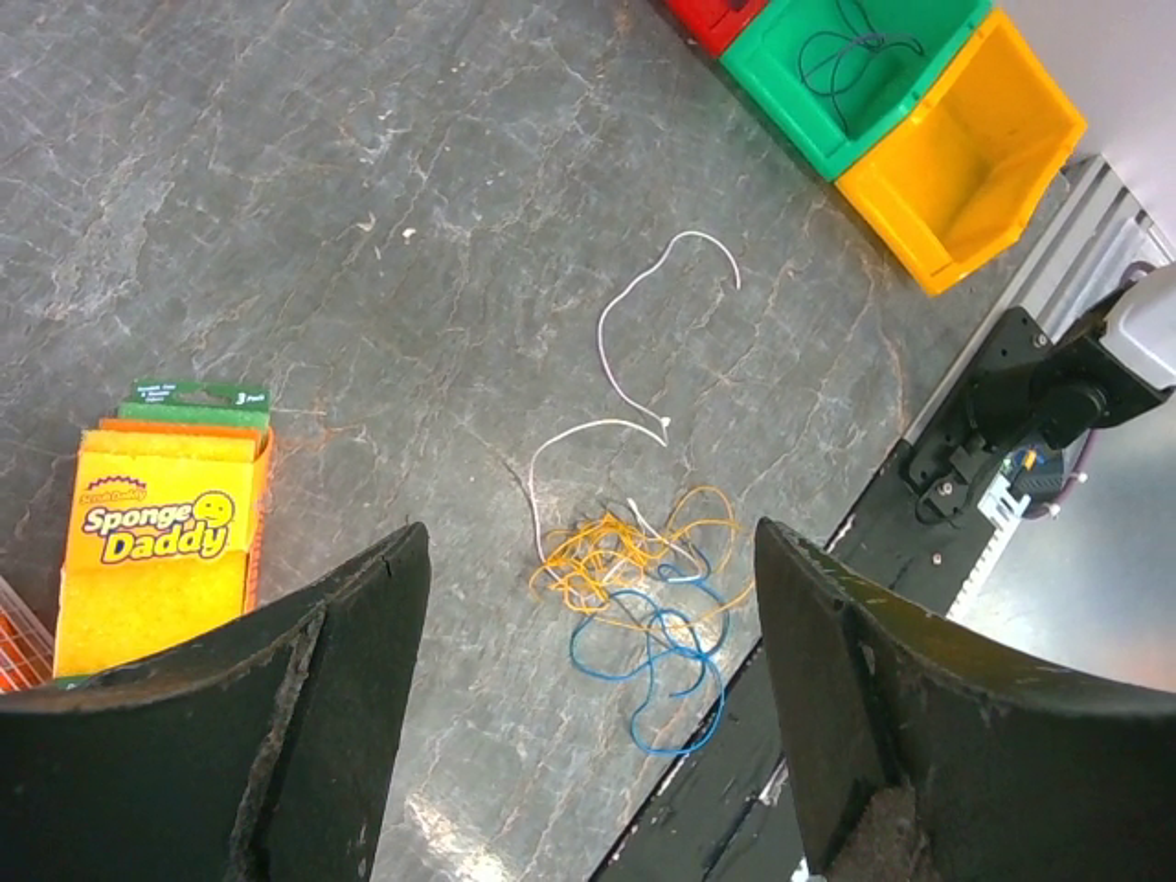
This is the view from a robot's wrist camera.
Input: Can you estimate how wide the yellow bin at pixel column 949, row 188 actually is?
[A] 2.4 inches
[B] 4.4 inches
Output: B
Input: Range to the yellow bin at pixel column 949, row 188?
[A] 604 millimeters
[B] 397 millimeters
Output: A
